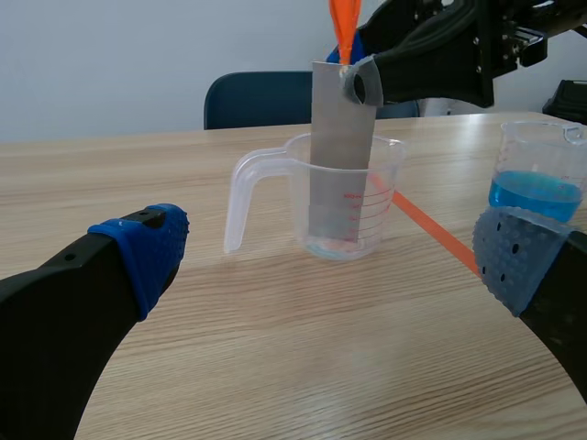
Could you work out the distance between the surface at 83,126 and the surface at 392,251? 73.5 cm.
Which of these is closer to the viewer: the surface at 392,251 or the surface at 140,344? The surface at 140,344.
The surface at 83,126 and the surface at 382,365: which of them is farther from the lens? The surface at 83,126.
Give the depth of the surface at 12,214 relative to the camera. 35.7 cm.
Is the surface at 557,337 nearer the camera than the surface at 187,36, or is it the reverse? The surface at 557,337.
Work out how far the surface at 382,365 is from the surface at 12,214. 37.7 cm.
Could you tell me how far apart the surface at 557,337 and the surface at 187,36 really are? 84.4 cm.
